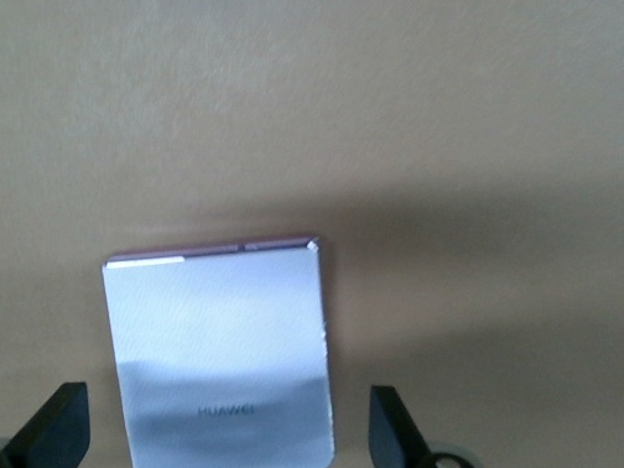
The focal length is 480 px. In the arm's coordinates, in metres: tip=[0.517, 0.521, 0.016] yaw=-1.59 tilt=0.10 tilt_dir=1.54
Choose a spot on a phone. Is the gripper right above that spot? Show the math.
Phone: pixel (219, 358)
Going straight down, the gripper lands at: (235, 394)
Gap right in the image: about -0.005 m
Gap up in the image: about 0.013 m
Image right, in the arm's axes = (cos(yaw), sin(yaw)) = (cos(-1.59), sin(-1.59)) = (-0.019, -1.000)
Image up, in the arm's axes = (-sin(yaw), cos(yaw)) = (1.000, -0.019)
Move = gap right * image right + gap up * image up = -0.005 * (-0.019, -1.000) + 0.013 * (1.000, -0.019) = (0.013, 0.005) m
New position = tip + move = (0.517, 0.521) + (0.013, 0.005) = (0.530, 0.526) m
Length of the move = sqrt(0.013^2 + 0.005^2) = 0.014 m
Lined up (within 0.02 m)? 0.014 < 0.02, so yes
